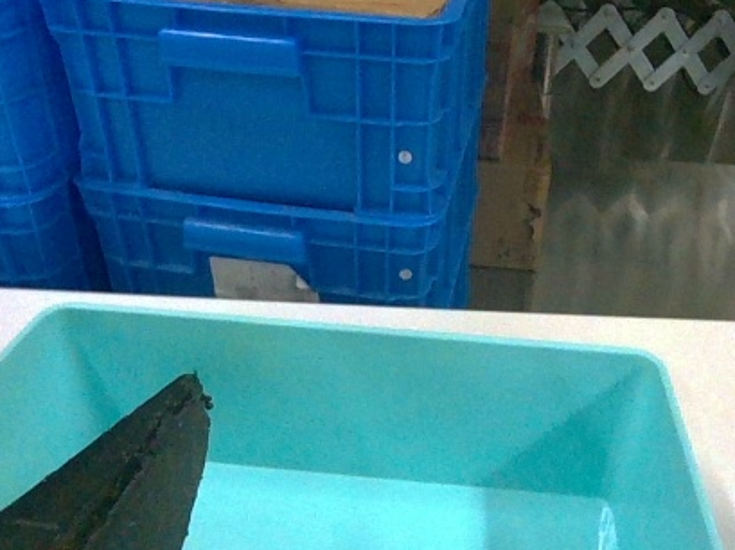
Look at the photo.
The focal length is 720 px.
Query: Relative to the gripper's current aim, how far over and up or down is the blue box at (667, 459)? Answer in m.
Result: Right 0.088 meters and down 0.167 meters
Query: Ignoring left-right and up-down, how far ahead of the fingers along the gripper's pointing direction is the blue box at (667, 459)? Answer in m.
Result: 0.148 meters
